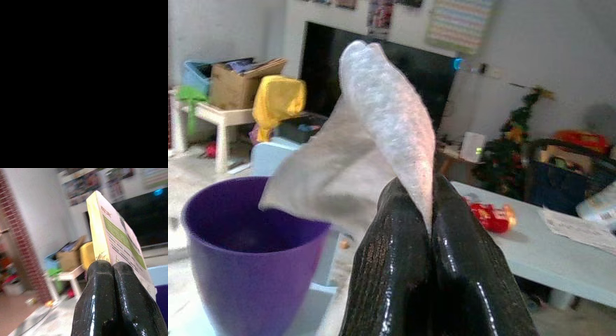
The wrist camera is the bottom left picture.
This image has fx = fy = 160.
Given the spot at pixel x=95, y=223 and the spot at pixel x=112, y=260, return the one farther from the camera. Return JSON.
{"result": "spot at pixel x=95, y=223"}
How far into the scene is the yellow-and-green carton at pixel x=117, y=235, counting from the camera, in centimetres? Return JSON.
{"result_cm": 13.7}
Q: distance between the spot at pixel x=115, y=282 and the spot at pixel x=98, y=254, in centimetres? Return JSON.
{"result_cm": 4.0}
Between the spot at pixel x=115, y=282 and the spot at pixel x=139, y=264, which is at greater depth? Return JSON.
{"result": "spot at pixel x=139, y=264"}
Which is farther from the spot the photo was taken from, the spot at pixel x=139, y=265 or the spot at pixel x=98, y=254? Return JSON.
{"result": "spot at pixel x=139, y=265"}
